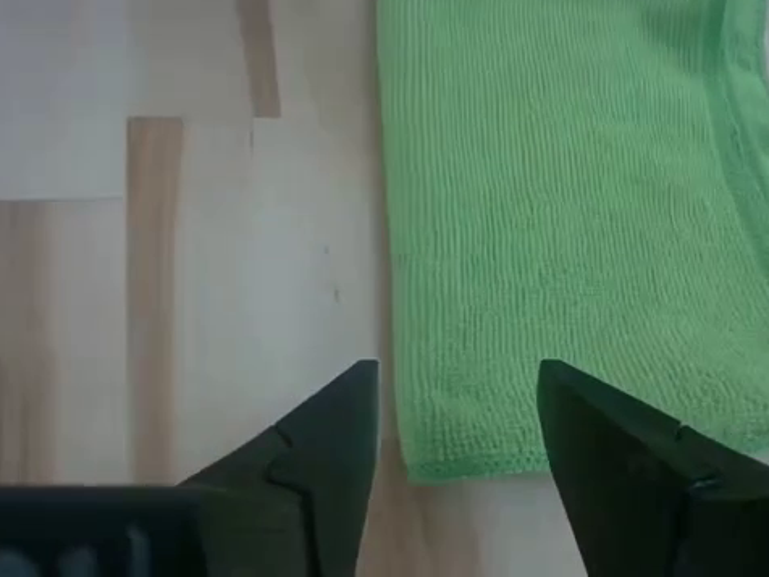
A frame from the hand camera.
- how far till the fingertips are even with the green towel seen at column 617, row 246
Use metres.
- 0.072 m
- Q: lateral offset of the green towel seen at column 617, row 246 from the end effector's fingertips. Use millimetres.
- Right by 59 mm
